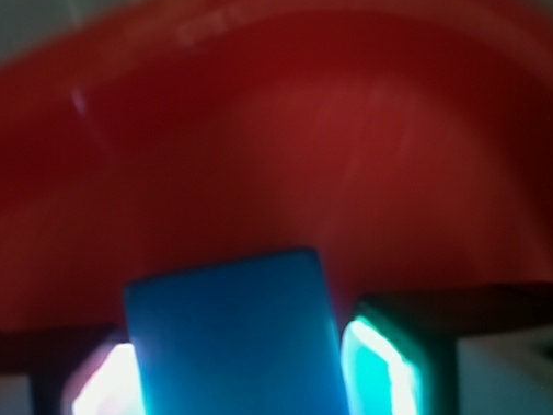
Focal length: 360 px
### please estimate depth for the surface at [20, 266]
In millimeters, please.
Approximately 73 mm

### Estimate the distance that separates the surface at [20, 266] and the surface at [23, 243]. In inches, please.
Approximately 0.2 in

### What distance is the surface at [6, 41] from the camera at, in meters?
Approximately 0.074 m

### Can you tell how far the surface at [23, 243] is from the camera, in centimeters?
Approximately 7.3 cm

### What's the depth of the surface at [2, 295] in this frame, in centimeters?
Approximately 7.2 cm

